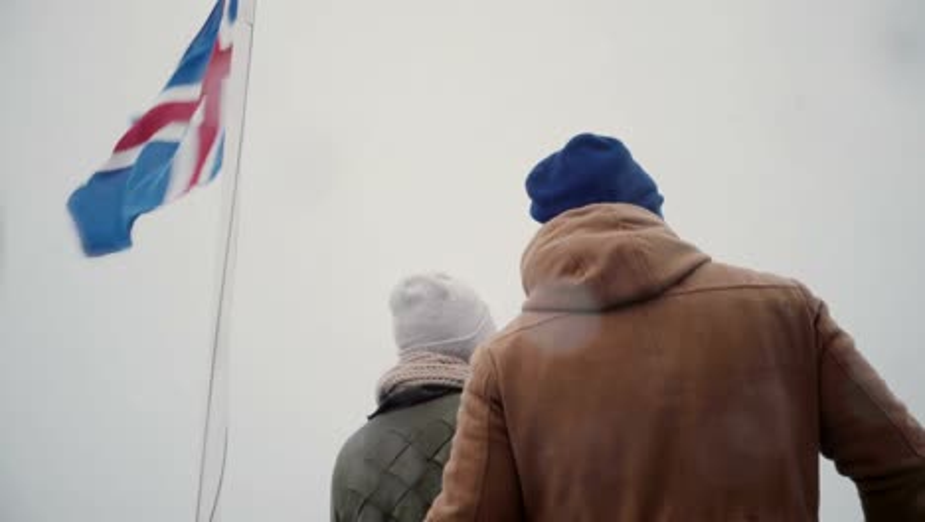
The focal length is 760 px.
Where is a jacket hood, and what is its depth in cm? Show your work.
Pixel: (603, 260)
Opposite edges: (522, 271), (698, 250)
Size in pixels = sqrt((698 - 522)^2 + (271 - 250)^2) = 177 px
Actual size ≈ 23.8 cm
Depth = focal length * actual size / size in pixels = 760 * 23.8 / 177 = 102.2 cm
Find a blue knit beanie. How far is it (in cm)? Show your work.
Pixel: (589, 178)
Opposite edges: (526, 182), (649, 176)
Size in pixels = sqrt((649 - 526)^2 + (182 - 176)^2) = 123 px
Actual size ≈ 18.8 cm
Depth = focal length * actual size / size in pixels = 760 * 18.8 / 123 = 116.2 cm
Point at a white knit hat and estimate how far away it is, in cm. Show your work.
Pixel: (439, 317)
Opposite edges: (390, 301), (493, 333)
Size in pixels = sqrt((493 - 390)^2 + (333 - 301)^2) = 108 px
Actual size ≈ 23.0 cm
Depth = focal length * actual size / size in pixels = 760 * 23.0 / 108 = 161.9 cm
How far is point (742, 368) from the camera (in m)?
0.98
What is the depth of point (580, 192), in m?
1.16
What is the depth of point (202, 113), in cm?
212.0
